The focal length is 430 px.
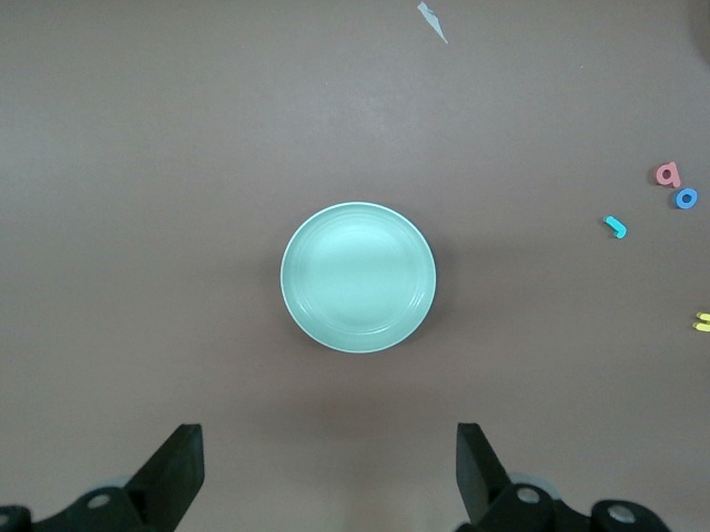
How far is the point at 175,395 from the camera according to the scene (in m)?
0.62

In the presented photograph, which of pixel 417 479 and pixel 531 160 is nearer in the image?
pixel 531 160

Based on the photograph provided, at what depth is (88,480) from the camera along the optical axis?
657 mm

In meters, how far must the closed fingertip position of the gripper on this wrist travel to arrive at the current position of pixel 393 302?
0.41

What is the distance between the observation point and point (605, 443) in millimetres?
607

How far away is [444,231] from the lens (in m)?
0.55

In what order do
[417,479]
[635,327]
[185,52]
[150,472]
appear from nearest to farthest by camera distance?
[150,472] → [185,52] → [635,327] → [417,479]

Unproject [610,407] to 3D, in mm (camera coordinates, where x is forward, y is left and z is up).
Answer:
(594, -352, -190)

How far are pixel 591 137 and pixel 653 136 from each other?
74 millimetres

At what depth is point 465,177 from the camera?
53.6 centimetres

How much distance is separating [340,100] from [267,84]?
0.295ft

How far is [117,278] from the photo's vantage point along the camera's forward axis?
584mm

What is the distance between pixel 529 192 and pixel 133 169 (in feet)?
1.66

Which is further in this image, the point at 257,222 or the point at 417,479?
the point at 417,479

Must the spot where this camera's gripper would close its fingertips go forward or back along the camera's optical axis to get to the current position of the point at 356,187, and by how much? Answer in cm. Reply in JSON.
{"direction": "forward", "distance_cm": 38.0}

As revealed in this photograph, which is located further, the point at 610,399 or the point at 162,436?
the point at 162,436

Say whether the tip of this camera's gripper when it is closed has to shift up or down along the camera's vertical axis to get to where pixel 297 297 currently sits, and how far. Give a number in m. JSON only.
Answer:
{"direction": "up", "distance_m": 0.027}

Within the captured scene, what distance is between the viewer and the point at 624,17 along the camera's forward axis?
489mm

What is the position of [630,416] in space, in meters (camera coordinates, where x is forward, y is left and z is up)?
(0.596, -0.381, -0.203)

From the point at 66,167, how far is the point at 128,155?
0.09 meters

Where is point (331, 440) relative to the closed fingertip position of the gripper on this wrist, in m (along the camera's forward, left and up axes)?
(0.460, 0.029, -0.185)

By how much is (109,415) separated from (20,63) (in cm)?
48.3

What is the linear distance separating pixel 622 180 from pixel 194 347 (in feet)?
1.98

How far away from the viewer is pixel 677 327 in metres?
0.57

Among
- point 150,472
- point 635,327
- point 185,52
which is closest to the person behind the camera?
point 150,472

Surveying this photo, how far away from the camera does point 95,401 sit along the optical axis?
0.63 m

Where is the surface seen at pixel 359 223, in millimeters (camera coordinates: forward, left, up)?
(549, -2, 61)
